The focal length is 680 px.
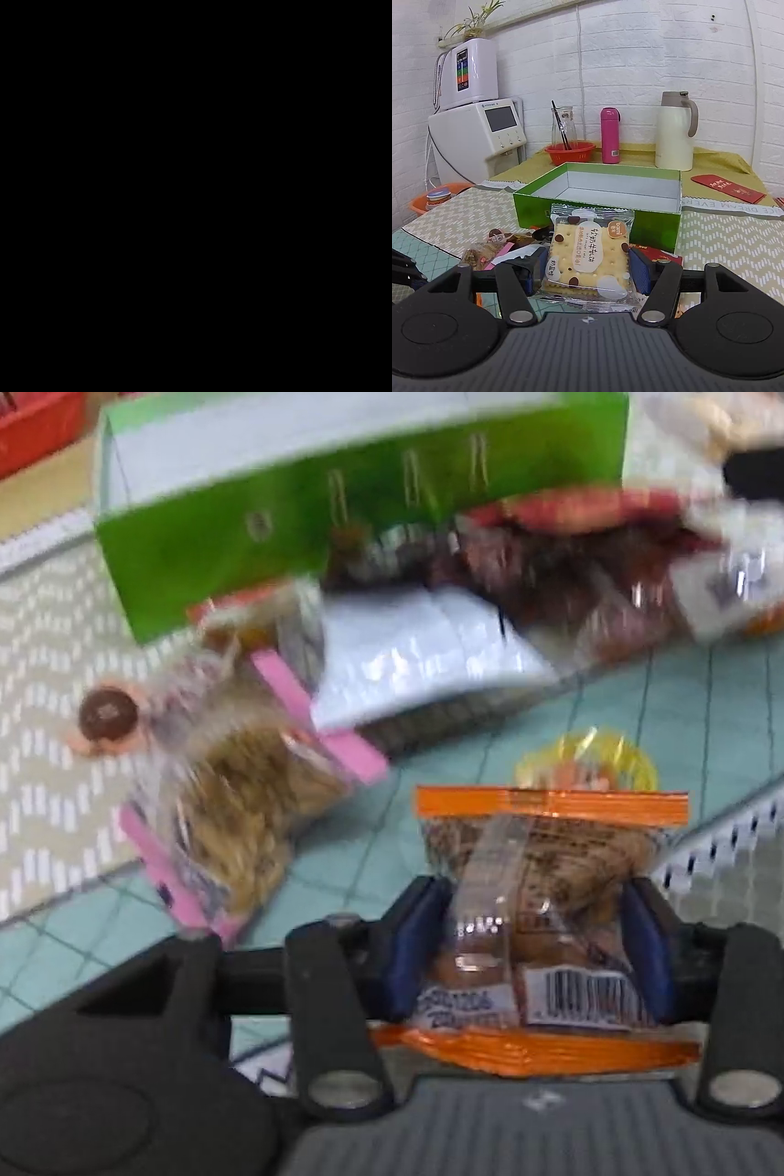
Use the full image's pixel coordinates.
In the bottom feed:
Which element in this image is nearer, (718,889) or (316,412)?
(718,889)

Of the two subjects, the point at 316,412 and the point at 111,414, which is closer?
the point at 111,414

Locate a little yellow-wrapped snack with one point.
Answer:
[588, 762]

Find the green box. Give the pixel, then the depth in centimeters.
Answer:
[364, 482], 28.8 centimeters

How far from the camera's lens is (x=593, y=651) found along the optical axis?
252 millimetres

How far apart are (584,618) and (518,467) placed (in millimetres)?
112

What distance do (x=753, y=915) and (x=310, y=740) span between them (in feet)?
0.469

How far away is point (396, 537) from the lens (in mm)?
263

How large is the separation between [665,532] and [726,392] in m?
0.101

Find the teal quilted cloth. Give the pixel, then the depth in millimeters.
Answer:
(756,702), 236 millimeters

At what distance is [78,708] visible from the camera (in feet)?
0.926

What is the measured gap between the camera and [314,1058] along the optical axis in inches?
2.73

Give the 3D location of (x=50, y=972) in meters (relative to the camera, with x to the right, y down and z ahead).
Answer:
(-0.117, 0.063, 0.201)

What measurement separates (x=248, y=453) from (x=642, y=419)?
0.296 metres

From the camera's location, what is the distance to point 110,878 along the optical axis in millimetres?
222

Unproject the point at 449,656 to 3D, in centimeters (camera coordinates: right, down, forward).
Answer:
(1.8, -4.0, 21.2)

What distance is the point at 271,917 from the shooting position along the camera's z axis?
20.6cm

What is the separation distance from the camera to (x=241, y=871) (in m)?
0.195

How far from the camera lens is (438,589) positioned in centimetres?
24.9

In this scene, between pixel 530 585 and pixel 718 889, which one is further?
pixel 530 585
